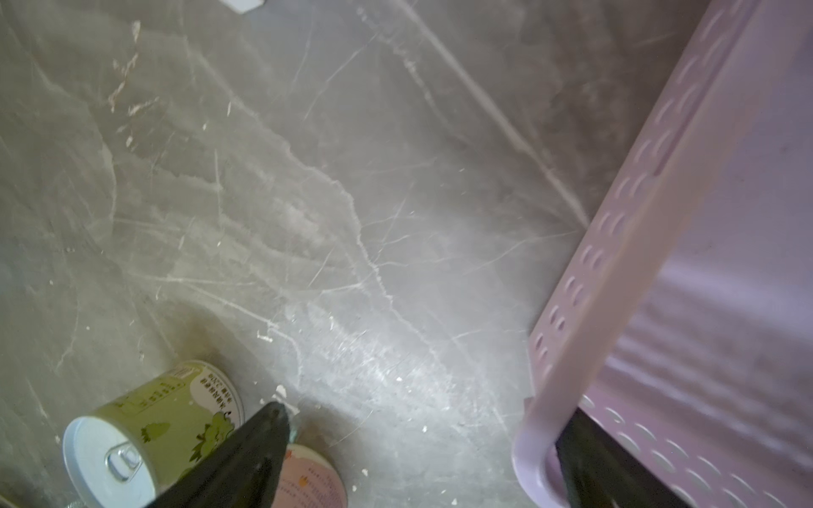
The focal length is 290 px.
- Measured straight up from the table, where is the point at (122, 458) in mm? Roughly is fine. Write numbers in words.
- fifty-nine millimetres
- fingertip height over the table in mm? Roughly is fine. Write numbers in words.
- eighty-one millimetres
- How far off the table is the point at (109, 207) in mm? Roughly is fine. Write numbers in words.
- zero millimetres
